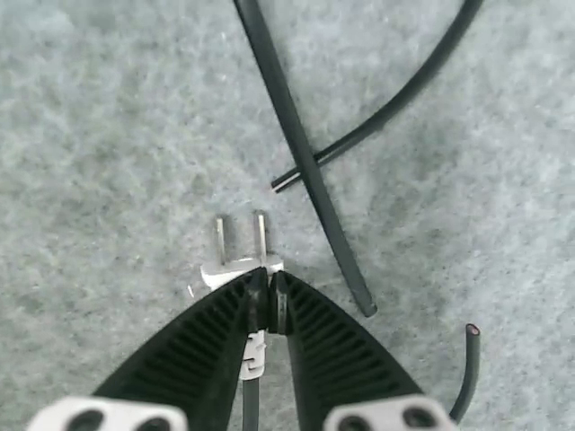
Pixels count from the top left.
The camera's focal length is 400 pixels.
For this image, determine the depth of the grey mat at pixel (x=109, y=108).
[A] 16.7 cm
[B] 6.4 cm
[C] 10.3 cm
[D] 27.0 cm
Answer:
C
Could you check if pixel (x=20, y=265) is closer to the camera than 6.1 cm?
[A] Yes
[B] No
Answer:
B
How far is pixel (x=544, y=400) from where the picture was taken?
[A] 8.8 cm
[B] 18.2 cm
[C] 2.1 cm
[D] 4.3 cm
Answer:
B
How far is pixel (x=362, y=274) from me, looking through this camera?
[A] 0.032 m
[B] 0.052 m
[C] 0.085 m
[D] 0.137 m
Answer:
D
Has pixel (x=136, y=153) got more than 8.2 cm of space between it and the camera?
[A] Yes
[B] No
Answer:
A
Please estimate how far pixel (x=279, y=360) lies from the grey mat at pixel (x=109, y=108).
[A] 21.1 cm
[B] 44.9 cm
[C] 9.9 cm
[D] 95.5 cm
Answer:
C
